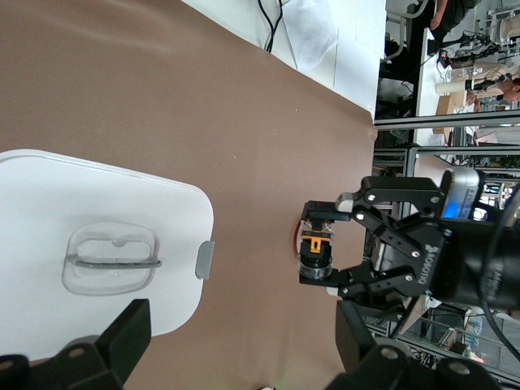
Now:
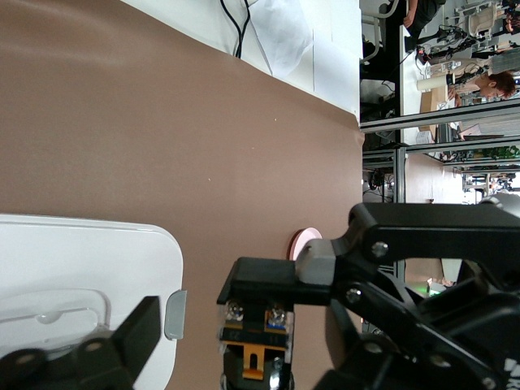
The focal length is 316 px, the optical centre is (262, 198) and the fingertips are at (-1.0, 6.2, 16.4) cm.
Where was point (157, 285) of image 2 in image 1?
[193, 233]
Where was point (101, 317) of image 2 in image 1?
[151, 250]
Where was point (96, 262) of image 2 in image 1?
[151, 207]
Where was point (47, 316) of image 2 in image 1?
[117, 241]
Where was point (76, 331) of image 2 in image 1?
[135, 256]
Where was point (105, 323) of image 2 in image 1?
[154, 255]
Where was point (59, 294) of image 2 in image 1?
[126, 227]
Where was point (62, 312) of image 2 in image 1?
[127, 241]
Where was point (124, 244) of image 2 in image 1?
[172, 197]
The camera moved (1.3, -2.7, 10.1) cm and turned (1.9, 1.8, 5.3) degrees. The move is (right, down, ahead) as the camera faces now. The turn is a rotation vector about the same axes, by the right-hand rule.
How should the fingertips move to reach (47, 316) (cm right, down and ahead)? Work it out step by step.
In image 1: (117, 241)
Lens distortion: small
Corrected for the turn = (117, 241) rotated by (-1.9, -1.8, -5.3) degrees = (109, 266)
Parallax in x = 109 - 47 = 62 px
Pixels from centre = 109 - 262 = -153 px
Depth = (focal length × move right - pixels from centre × move ahead) / parallax = (316 × 1.3 - (-153) × 10.1) / 62 = (410.8 - (-1545.3)) / 62 = 1956.1 / 62 = 31.5 cm
Right of the camera ≈ -21.7 cm
Down from the camera ≈ 12.0 cm
From the fingertips = (right, down, depth) - fingertips = (-21.7, 12.0, 31.5) - (-1.0, 6.2, 16.4) = (-20.7, 5.8, 15.1) cm
Would closing now pinch that exact spot? no
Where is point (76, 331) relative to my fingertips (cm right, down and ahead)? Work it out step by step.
In image 1: (135, 256)
Lens distortion: small
Corrected for the turn = (135, 256) rotated by (-1.9, -1.8, -5.3) degrees = (129, 280)
Parallax in x = 129 - 76 = 53 px
Pixels from centre = 129 - 262 = -133 px
Depth = (focal length × move right - pixels from centre × move ahead) / parallax = (316 × 1.3 - (-133) × 10.1) / 53 = (410.8 - (-1343.3)) / 53 = 1754.1 / 53 = 33.1 cm
Right of the camera ≈ -19.7 cm
Down from the camera ≈ 14.0 cm
From the fingertips = (right, down, depth) - fingertips = (-19.7, 14.0, 33.1) - (-1.0, 6.2, 16.4) = (-18.7, 7.8, 16.7) cm
Would closing now pinch that exact spot? no
